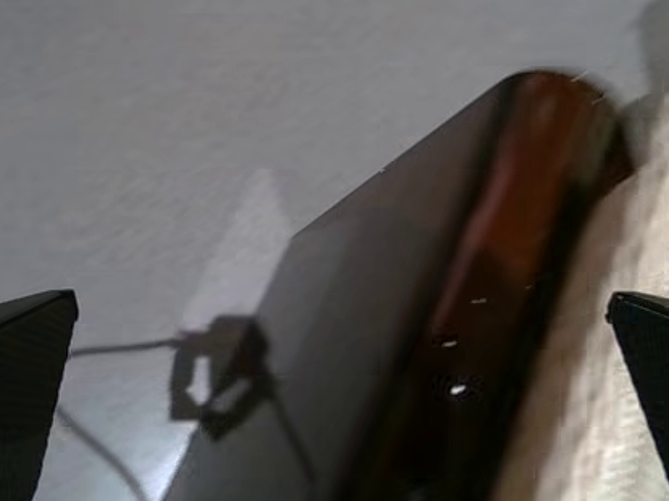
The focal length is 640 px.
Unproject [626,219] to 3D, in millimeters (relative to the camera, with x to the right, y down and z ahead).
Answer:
(88, -9, 201)

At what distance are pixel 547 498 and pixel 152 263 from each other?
45.1 cm

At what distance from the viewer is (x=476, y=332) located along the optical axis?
9.21 inches

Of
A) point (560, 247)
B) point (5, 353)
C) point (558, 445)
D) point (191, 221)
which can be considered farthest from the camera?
point (191, 221)

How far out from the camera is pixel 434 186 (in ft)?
1.01

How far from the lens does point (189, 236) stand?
0.57m

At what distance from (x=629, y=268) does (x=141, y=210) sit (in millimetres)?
464

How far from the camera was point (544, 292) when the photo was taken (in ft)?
0.78

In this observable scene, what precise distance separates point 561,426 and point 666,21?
684mm

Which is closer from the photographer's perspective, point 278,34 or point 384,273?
point 384,273

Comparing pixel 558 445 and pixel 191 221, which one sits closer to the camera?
pixel 558 445

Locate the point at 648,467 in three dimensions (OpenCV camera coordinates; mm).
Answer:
(109, 76, 230)

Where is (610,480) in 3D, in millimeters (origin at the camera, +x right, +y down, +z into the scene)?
(71, 60, 170)

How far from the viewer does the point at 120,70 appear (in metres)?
0.60

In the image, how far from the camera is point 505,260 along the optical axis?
0.24 m

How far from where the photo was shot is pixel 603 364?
179mm

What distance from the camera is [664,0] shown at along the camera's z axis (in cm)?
72.6

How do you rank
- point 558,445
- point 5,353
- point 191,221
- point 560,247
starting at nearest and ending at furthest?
1. point 5,353
2. point 558,445
3. point 560,247
4. point 191,221

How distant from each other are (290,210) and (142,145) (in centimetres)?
15.3

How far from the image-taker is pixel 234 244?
1.894 feet

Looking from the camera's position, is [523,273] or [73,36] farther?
[73,36]

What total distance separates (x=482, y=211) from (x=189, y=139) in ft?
1.32

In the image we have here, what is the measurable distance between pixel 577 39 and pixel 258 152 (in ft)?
1.20
